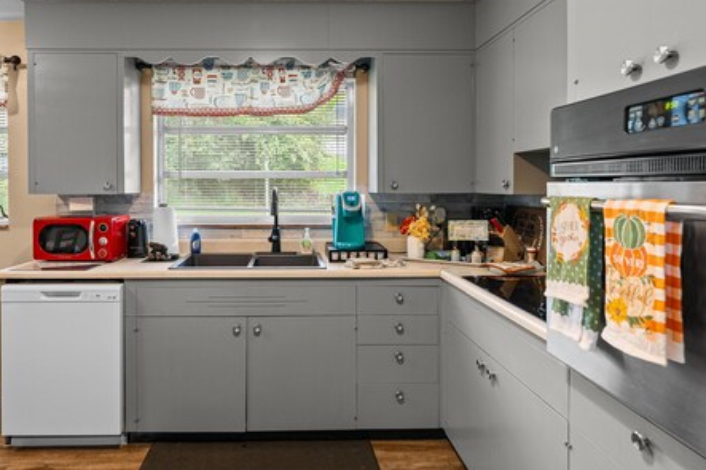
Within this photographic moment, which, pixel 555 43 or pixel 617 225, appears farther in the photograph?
pixel 555 43

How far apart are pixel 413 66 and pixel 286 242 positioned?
50.1 inches

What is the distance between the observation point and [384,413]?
9.03 ft

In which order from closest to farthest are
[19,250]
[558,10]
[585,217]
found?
[585,217] < [558,10] < [19,250]

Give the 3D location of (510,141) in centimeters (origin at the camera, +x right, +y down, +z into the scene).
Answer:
(74, -45, 262)

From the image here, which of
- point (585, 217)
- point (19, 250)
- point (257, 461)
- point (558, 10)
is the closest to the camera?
point (585, 217)

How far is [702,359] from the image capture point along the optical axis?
3.29 feet

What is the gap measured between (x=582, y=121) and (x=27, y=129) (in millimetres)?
2914

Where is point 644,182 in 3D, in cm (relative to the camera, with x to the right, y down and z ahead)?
(58, -11, 115)

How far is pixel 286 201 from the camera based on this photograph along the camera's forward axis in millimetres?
3358

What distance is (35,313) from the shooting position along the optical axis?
2.45 m

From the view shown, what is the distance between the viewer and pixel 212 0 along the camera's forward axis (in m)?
2.81

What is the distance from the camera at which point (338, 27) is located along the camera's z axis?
9.53ft

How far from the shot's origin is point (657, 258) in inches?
41.0

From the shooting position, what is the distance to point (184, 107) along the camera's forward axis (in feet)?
10.3

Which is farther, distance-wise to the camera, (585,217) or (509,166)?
(509,166)

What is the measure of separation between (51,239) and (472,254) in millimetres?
2236

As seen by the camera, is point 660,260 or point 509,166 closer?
point 660,260

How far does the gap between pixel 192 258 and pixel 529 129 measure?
1.87 meters

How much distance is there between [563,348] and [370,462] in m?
1.41

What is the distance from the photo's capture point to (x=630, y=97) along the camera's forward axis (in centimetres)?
118

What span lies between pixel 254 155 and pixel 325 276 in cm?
107

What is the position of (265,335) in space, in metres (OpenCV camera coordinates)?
(-0.44, 0.49, 2.65)
